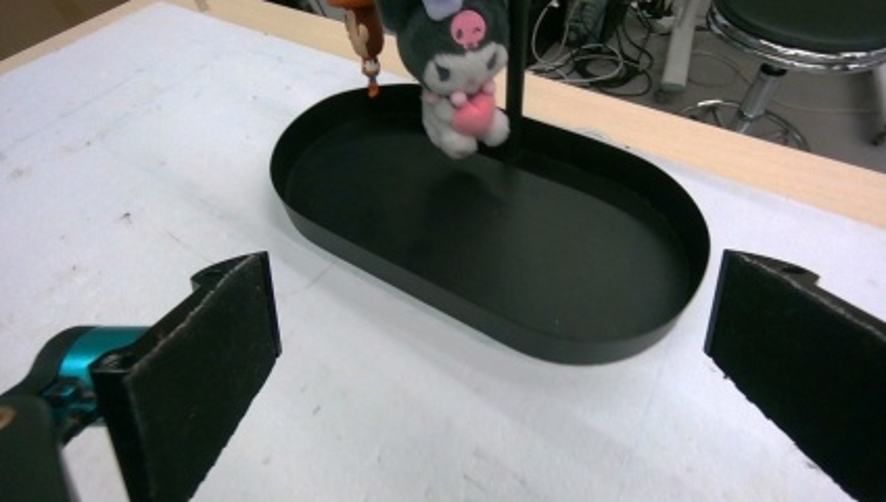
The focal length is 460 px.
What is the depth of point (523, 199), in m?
0.32
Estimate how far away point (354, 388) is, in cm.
24.6
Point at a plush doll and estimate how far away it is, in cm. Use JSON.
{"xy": [450, 32], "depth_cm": 24.1}
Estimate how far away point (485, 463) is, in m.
0.22
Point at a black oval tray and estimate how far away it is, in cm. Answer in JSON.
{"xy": [540, 235], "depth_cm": 30.2}
